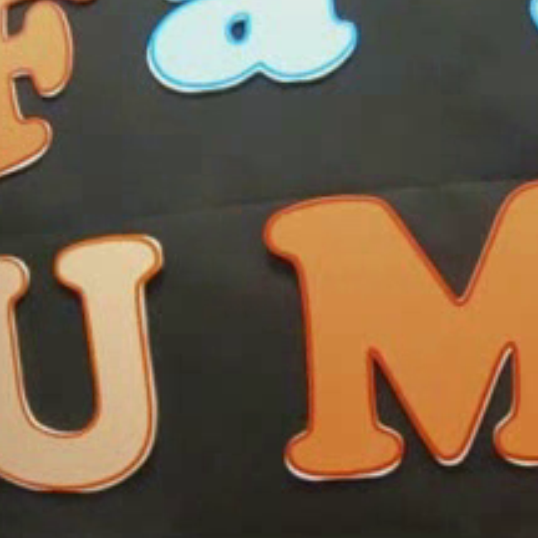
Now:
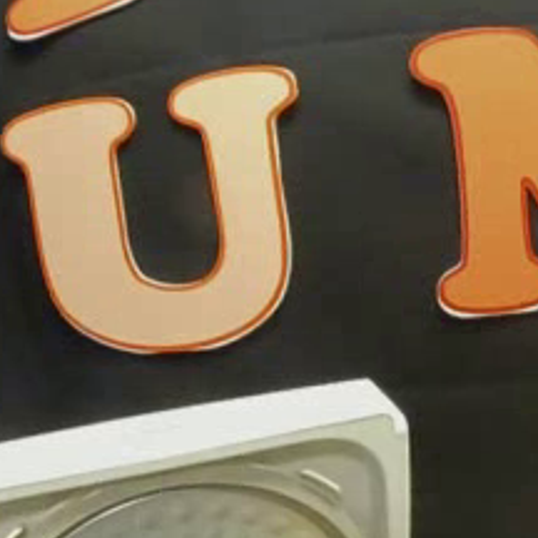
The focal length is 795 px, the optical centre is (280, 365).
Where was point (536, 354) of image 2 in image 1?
[384, 514]
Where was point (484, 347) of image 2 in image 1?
[332, 505]
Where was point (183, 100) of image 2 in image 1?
[66, 264]
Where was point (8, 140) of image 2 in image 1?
out of view
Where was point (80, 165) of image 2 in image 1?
out of view
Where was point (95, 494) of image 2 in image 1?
out of view
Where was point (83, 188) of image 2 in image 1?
out of view
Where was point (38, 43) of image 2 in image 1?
out of view
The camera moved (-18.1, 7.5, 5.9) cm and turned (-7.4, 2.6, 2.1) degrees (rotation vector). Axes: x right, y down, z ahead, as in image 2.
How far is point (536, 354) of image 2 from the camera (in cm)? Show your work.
Same point in image 1: (384, 514)
Lens distortion: too large to triangulate
Estimated depth ≈ 74.7 cm
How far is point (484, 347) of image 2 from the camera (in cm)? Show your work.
Same point in image 1: (332, 505)
Lens distortion: too large to triangulate
Estimated depth ≈ 75.6 cm
